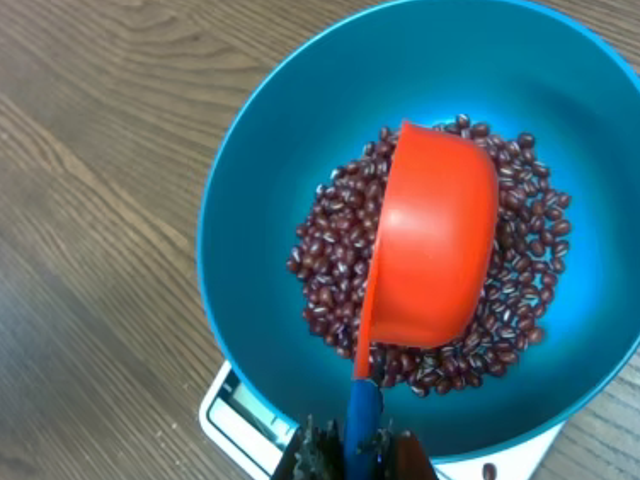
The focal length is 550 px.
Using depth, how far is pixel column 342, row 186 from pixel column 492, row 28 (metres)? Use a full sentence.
Between pixel column 342, row 186 and pixel column 492, row 28, the distance is 0.093 metres.
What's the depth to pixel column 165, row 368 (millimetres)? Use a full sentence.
Pixel column 165, row 368 is at a depth of 330 millimetres.
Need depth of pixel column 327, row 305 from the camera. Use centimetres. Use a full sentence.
Seen from the camera, pixel column 327, row 305 lies at a depth of 24.1 centimetres.
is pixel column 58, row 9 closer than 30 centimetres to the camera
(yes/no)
no
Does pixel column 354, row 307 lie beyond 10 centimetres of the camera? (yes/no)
yes
